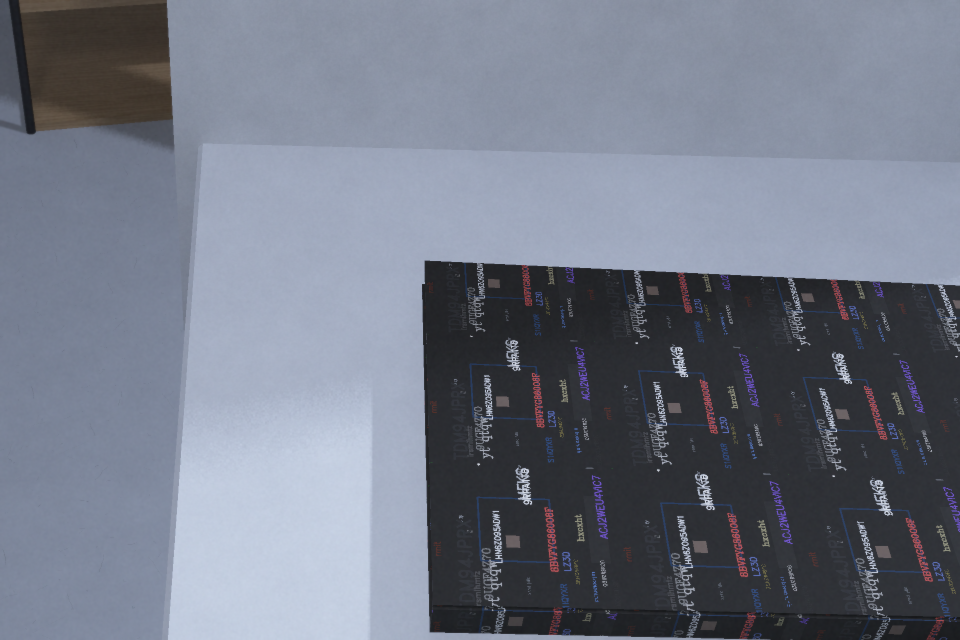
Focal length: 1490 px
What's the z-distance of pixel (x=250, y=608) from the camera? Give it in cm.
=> 46.5 centimeters.
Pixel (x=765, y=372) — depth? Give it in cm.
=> 54.6 centimeters.
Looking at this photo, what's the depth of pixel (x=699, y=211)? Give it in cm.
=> 63.2 centimeters.
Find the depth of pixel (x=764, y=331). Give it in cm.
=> 56.2 centimeters.
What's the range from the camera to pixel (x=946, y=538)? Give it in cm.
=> 49.7 centimeters.
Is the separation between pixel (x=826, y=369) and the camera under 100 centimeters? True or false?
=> True.
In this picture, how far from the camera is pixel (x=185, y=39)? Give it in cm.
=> 59.5 centimeters.
